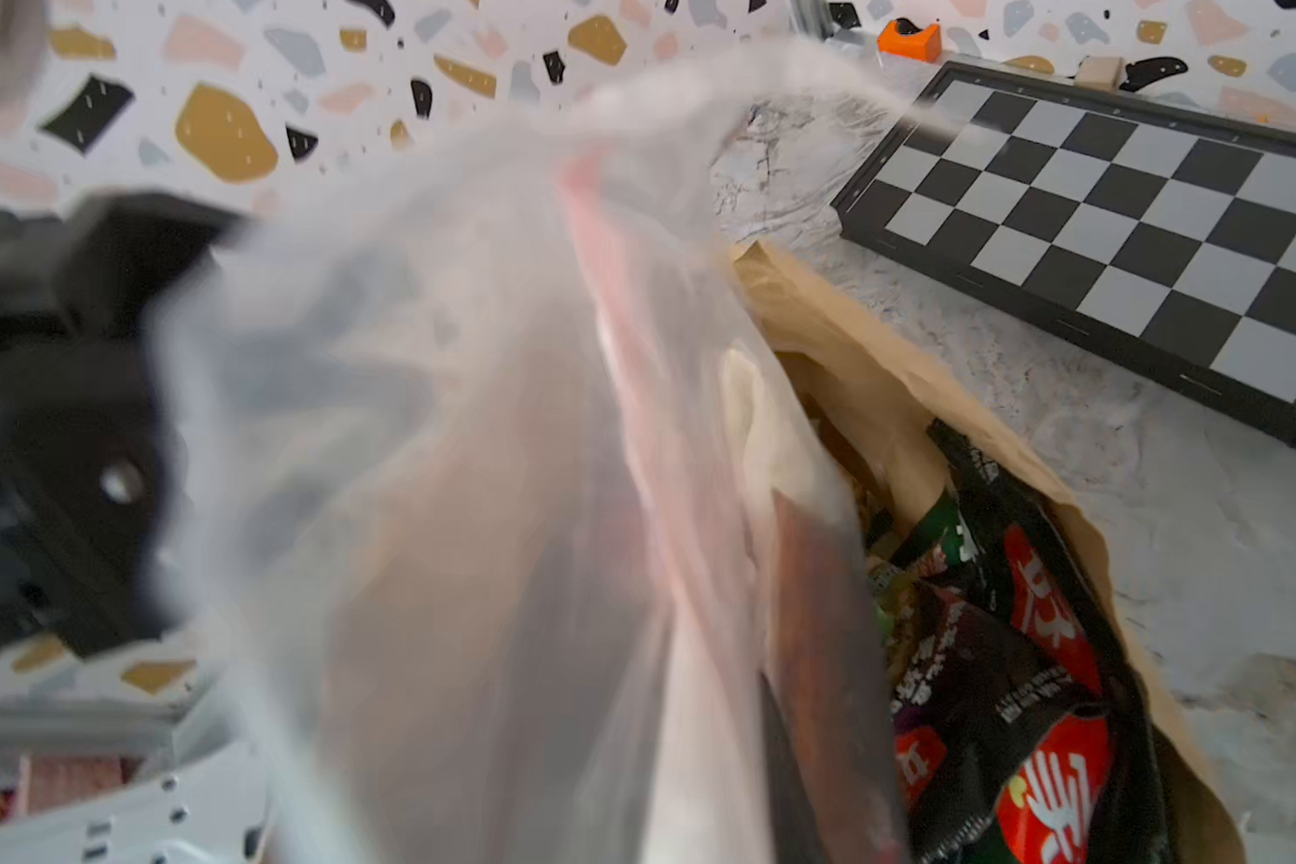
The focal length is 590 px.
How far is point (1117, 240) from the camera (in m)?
0.406
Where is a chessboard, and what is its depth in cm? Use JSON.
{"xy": [1220, 250], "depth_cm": 37.8}
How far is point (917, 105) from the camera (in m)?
0.534
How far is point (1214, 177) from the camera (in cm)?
40.0
